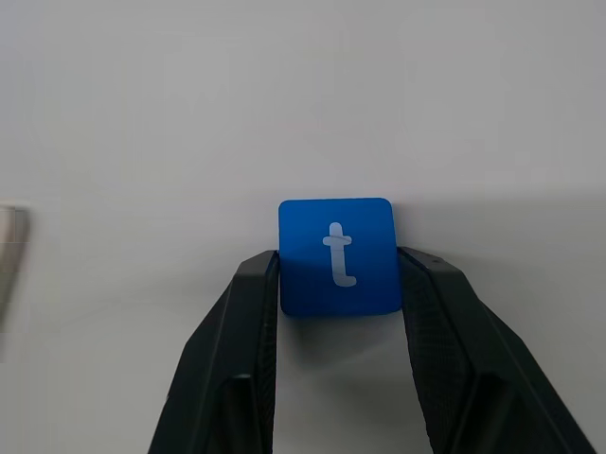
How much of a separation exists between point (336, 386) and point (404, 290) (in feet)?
0.108

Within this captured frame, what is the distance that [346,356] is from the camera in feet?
0.345

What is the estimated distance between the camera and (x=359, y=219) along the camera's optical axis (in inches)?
3.94

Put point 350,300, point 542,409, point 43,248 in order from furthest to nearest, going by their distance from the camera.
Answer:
point 43,248
point 350,300
point 542,409

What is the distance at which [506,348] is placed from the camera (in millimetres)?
62

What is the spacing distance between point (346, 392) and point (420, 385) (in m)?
0.027

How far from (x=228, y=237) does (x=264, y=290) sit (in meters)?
0.050

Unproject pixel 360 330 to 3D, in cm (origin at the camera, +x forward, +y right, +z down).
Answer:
(10.8, 1.8, 3.0)

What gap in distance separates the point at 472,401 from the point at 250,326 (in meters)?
0.039

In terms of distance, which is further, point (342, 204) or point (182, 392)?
point (342, 204)

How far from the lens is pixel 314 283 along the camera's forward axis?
0.095 meters

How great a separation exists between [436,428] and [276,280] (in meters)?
0.045

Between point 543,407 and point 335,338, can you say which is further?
point 335,338

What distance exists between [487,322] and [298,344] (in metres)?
0.056

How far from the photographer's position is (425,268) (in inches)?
3.12

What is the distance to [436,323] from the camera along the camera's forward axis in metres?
0.070

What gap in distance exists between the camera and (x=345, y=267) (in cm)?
9.6

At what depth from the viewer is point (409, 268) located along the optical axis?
87 mm

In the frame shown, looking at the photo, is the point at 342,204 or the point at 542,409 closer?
the point at 542,409

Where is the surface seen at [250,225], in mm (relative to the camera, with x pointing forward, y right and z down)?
(121, -16, 0)

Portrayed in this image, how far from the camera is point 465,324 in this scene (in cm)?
6.5

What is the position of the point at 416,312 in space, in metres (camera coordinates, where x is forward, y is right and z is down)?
(0.081, 0.025, 0.019)

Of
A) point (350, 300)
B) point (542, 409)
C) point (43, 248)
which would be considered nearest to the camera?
point (542, 409)
